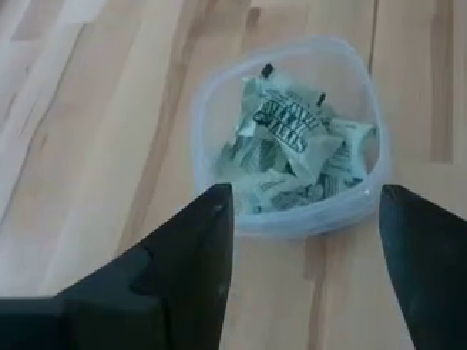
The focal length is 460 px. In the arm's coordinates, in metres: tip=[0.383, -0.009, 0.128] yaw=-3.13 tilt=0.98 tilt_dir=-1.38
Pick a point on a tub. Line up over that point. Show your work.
Tub: at (291, 141)
Where the gripper would land: (360, 316)
Error right in the picture ≈ -0.016 m
Error up in the picture ≈ 0.059 m
Picture right, in the arm's axes = (cos(yaw), sin(yaw)) = (cos(-3.13), sin(-3.13)) = (-1.000, -0.012)
Picture up, in the arm's axes = (-sin(yaw), cos(yaw)) = (0.012, -1.000)
Move = error right × picture right + error up × picture up = -0.016 × (-1.000, -0.012) + 0.059 × (0.012, -1.000) = (0.017, -0.059) m
New position = tip + move = (0.383, -0.009) + (0.017, -0.059) = (0.400, -0.068) m
Length of the move = √(0.017² + (-0.059)²) = 0.061 m
Lined up before the move (within 0.02 m)? 0.061 ≥ 0.02, so no
